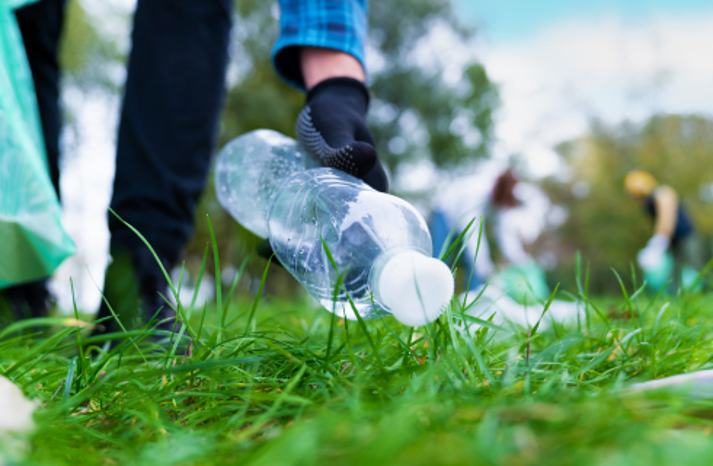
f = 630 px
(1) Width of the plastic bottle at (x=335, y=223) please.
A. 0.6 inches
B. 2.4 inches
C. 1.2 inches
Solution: B.
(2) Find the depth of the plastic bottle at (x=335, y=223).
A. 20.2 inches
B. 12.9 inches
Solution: B.
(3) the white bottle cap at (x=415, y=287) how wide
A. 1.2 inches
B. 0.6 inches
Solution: A.
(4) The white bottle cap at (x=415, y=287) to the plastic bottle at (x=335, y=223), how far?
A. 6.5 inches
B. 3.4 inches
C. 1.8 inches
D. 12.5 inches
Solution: B.
